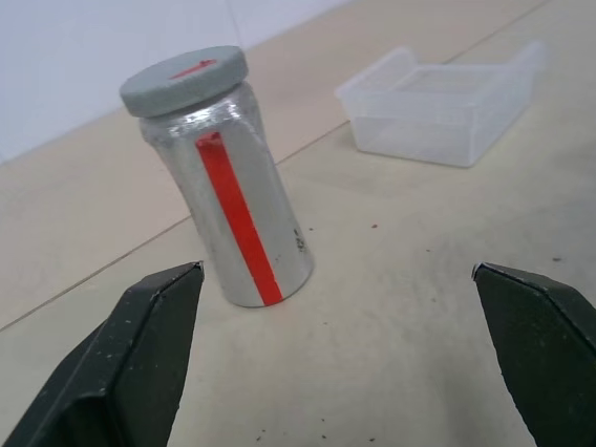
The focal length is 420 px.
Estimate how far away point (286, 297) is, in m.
0.201
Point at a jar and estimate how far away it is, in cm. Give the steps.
Pixel: (234, 200)
Edge pixels: (173, 58), (291, 293)
Size in the image = sqrt((291 - 173)**2 + (293 - 58)**2) = 263 px
Actual size ~ 11.6 cm
Distance from the camera = focal length * actual size / size in the image = 420 * 11.6 / 263 = 18.5 cm
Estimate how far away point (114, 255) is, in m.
0.272
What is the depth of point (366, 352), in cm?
16.6
